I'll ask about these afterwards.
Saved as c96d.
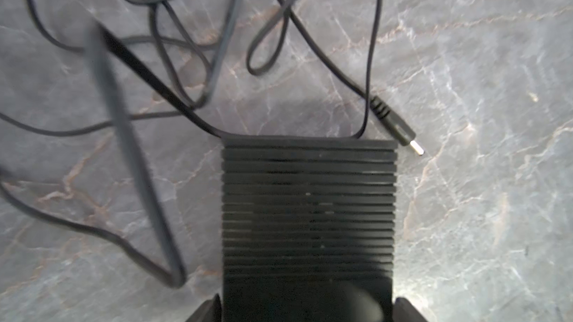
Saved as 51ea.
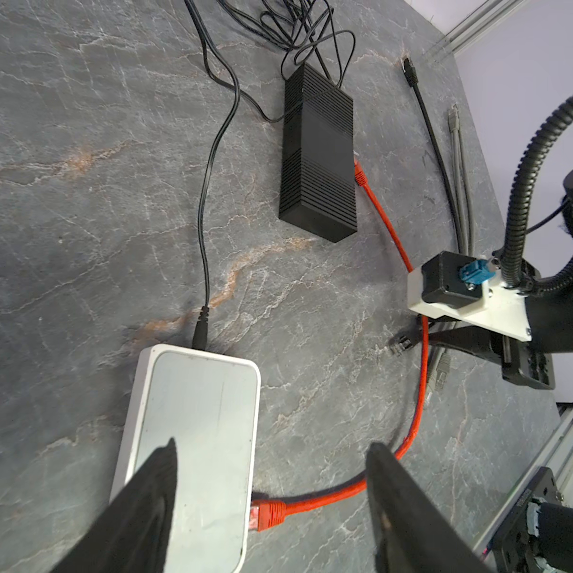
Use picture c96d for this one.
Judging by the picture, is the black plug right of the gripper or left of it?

right

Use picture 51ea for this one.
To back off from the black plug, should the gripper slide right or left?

right

